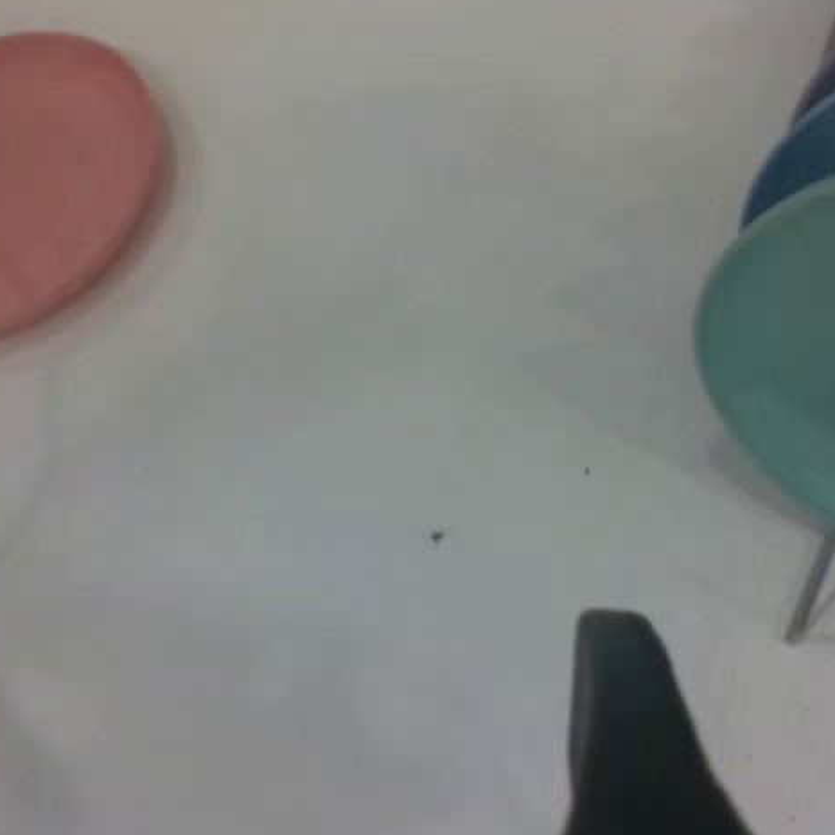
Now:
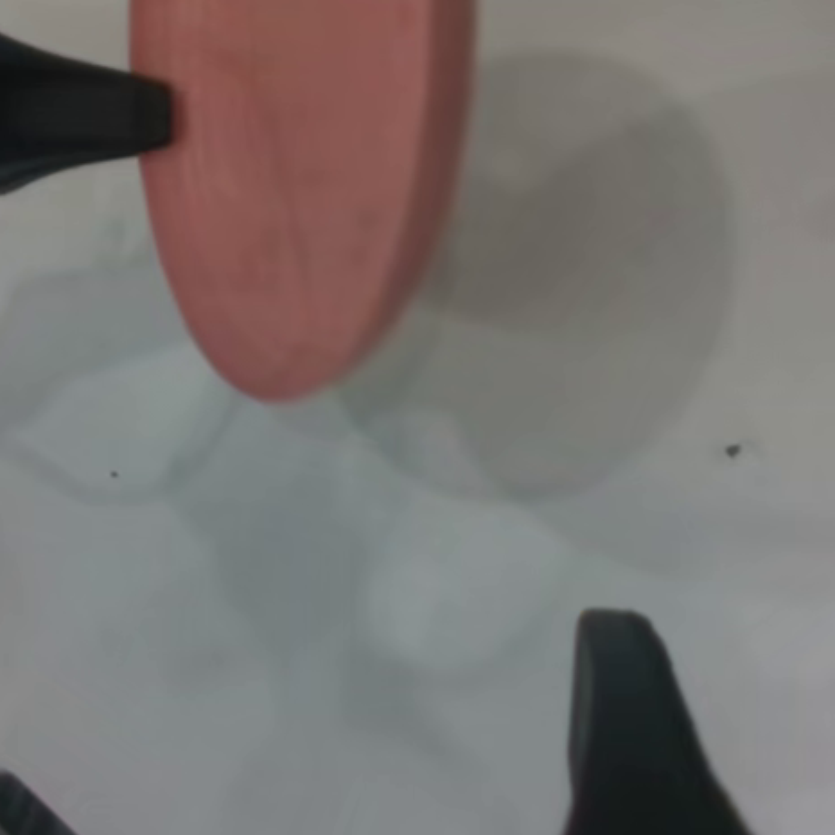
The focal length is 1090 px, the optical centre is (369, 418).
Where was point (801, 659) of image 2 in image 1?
[469, 703]
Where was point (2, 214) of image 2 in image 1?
out of view
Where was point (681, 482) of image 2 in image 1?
[389, 555]
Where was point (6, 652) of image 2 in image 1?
out of view
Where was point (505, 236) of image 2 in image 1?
[261, 332]
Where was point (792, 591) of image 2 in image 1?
[467, 649]
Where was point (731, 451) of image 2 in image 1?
[431, 534]
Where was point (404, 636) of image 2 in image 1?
[132, 673]
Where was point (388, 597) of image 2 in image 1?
[120, 637]
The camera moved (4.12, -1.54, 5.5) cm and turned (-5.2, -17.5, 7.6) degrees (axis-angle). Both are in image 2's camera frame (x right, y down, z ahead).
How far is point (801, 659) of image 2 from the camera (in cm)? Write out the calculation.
In image 1: (469, 703)
Lens distortion: small
With the camera's turn undone = (469, 703) rotated by (5.2, 17.5, -7.6) degrees = (854, 579)
Disparity in y = 579 - 659 = -80 px
Pixels from centre = 579 - 418 = 161 px
Depth = (focal length × move down - pixels from centre × move ahead) / disparity = (1090 × (-1.54) - 161 × 5.5) / (-80) = (-1678.6 - 885.5) / (-80) = -2564.1 / (-80) = 32.1 cm
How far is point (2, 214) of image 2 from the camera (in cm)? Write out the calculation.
In image 1: out of view, so can't triangulate
Depth by eye ≈ 65.4 cm
